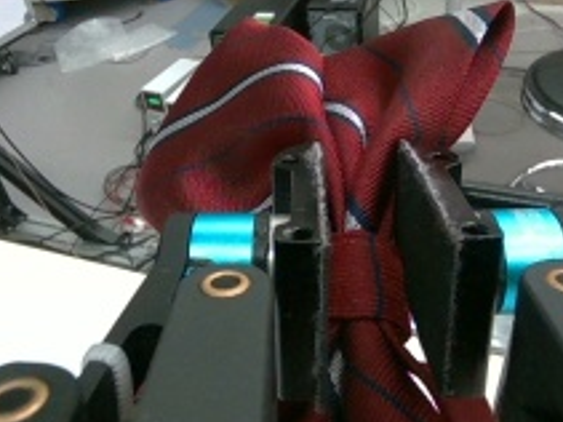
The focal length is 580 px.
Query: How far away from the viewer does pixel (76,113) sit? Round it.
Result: About 190 centimeters
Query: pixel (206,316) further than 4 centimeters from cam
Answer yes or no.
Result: Yes
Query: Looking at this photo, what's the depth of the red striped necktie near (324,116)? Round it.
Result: About 12 centimeters
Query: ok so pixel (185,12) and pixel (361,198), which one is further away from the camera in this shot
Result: Pixel (185,12)
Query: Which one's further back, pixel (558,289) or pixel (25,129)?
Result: Pixel (25,129)
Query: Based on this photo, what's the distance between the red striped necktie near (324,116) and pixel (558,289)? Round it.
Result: About 6 centimeters
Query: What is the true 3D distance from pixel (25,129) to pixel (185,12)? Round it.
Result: About 96 centimeters
